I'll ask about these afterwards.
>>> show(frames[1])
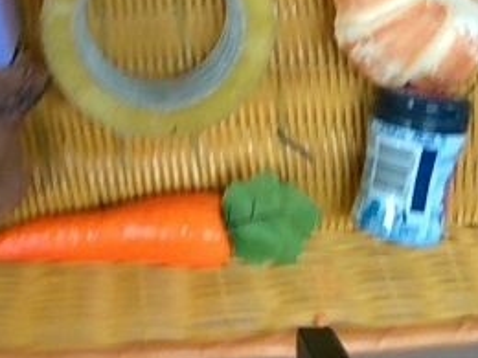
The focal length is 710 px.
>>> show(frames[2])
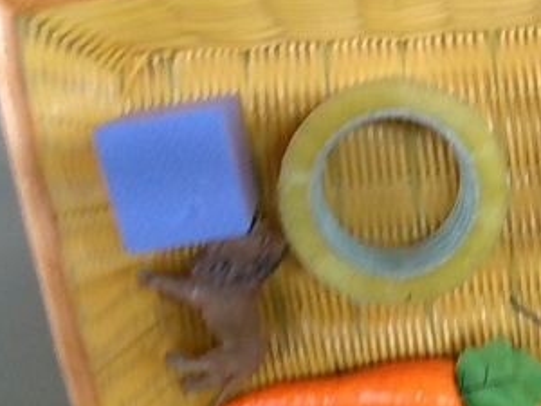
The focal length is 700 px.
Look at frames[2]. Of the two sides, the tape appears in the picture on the right.
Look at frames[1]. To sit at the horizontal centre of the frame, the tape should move right.
